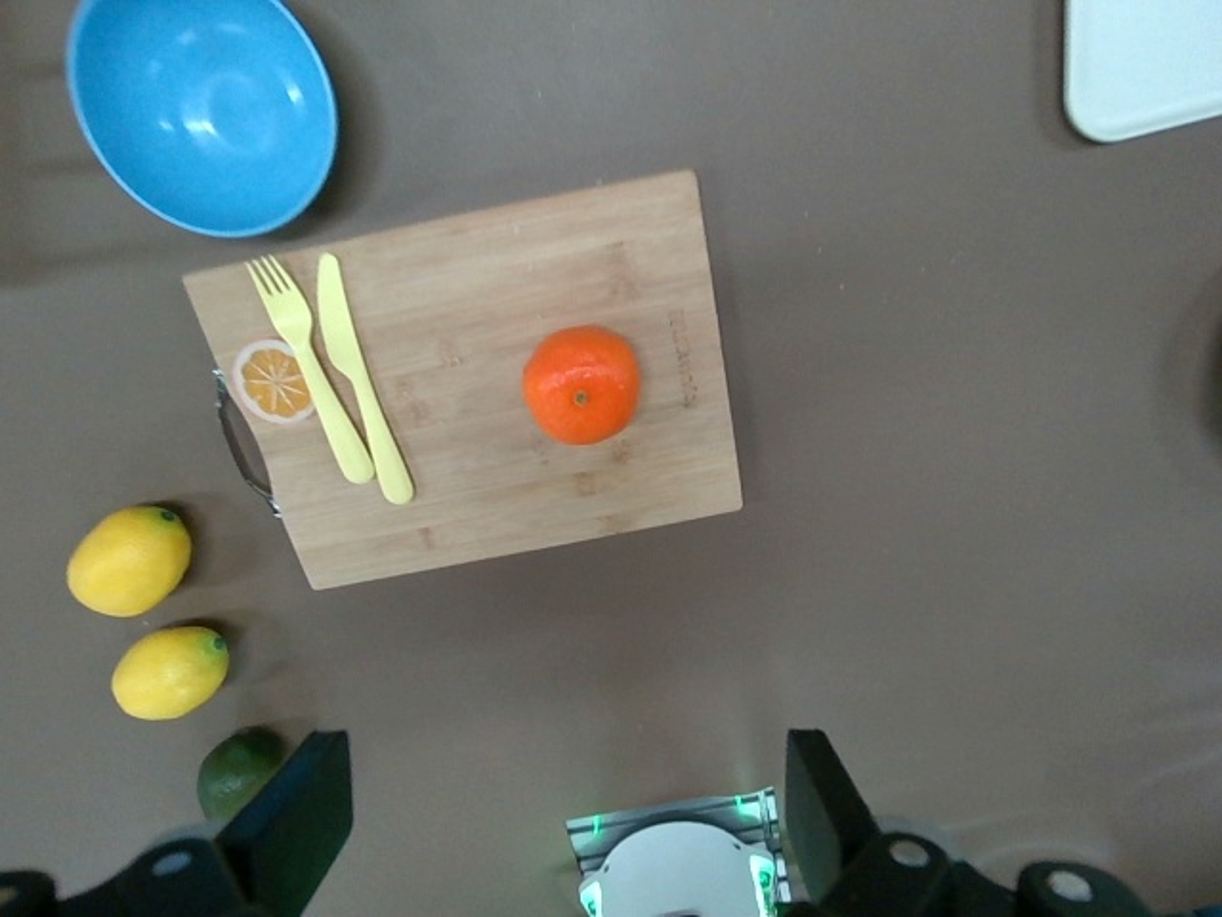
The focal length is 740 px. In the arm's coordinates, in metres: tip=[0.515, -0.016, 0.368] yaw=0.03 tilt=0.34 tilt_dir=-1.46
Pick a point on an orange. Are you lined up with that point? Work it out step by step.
Orange: pixel (583, 373)
Spot straight below the gripper: (581, 363)
Error right in the picture ≈ 0.001 m
Error up in the picture ≈ -0.005 m
Picture right, in the arm's axes = (cos(yaw), sin(yaw)) = (cos(0.03), sin(0.03)) = (1.000, 0.030)
Picture up, in the arm's axes = (-sin(yaw), cos(yaw)) = (-0.030, 1.000)
Move = error right * picture right + error up * picture up = 0.001 * (1.000, 0.030) + (-0.005) * (-0.030, 1.000) = (0.001, -0.005) m
Target = tip + move = (0.515, -0.016) + (0.001, -0.005) = (0.516, -0.021) m
Distance to move = sqrt(0.001^2 + (-0.005)^2) = 0.005 m
Lined up (within 0.02 m)? 0.005 < 0.02, so yes
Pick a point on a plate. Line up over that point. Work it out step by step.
Plate: pixel (201, 100)
Spot straight below the gripper: (581, 363)
Error right in the picture ≈ -0.214 m
Error up in the picture ≈ 0.149 m
Picture right, in the arm's axes = (cos(yaw), sin(yaw)) = (cos(0.03), sin(0.03)) = (1.000, 0.030)
Picture up, in the arm's axes = (-sin(yaw), cos(yaw)) = (-0.030, 1.000)
Move = error right * picture right + error up * picture up = -0.214 * (1.000, 0.030) + 0.149 * (-0.030, 1.000) = (-0.218, 0.143) m
Target = tip + move = (0.515, -0.016) + (-0.218, 0.143) = (0.297, 0.127) m
Distance to move = sqrt((-0.218)^2 + 0.143^2) = 0.261 m
Lined up before the move (within 0.02 m)? 0.261 >= 0.02, so no
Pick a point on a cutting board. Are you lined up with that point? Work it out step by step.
Cutting board: pixel (455, 297)
Spot straight below the gripper: (581, 363)
Error right in the picture ≈ -0.080 m
Error up in the picture ≈ 0.031 m
Picture right, in the arm's axes = (cos(yaw), sin(yaw)) = (cos(0.03), sin(0.03)) = (1.000, 0.030)
Picture up, in the arm's axes = (-sin(yaw), cos(yaw)) = (-0.030, 1.000)
Move = error right * picture right + error up * picture up = -0.080 * (1.000, 0.030) + 0.031 * (-0.030, 1.000) = (-0.081, 0.029) m
Target = tip + move = (0.515, -0.016) + (-0.081, 0.029) = (0.434, 0.013) m
Distance to move = sqrt((-0.081)^2 + 0.029^2) = 0.086 m
Lined up (within 0.02 m)? 0.086 >= 0.02, so no
